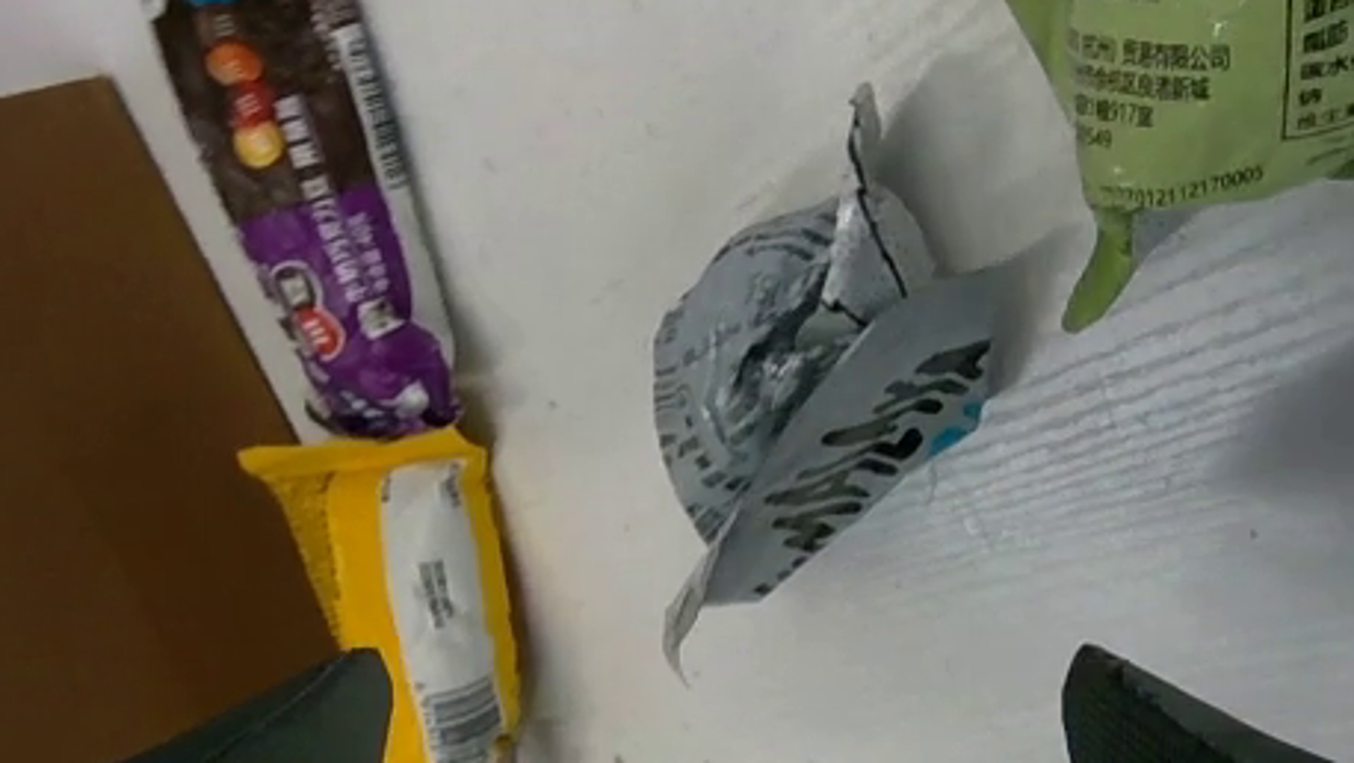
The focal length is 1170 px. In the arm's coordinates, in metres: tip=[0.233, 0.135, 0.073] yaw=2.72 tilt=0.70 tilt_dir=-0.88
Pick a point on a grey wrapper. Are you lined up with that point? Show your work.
Grey wrapper: pixel (808, 391)
Where the gripper would land if it went straight down: (879, 517)
Offset right in the image: about -0.009 m
Offset up in the image: about 0.021 m
Image right, in the arm's axes = (cos(yaw), sin(yaw)) = (cos(2.72), sin(2.72)) = (-0.912, 0.409)
Image up, in the arm's axes = (-sin(yaw), cos(yaw)) = (-0.409, -0.912)
Move = offset right * image right + offset up * image up = -0.009 * (-0.912, 0.409) + 0.021 * (-0.409, -0.912) = (0.000, -0.023) m
New position = tip + move = (0.233, 0.135) + (0.000, -0.023) = (0.233, 0.112) m
Distance to move = sqrt(0.000^2 + (-0.023)^2) = 0.023 m
Lined up (within 0.02 m)? 0.023 >= 0.02, so no
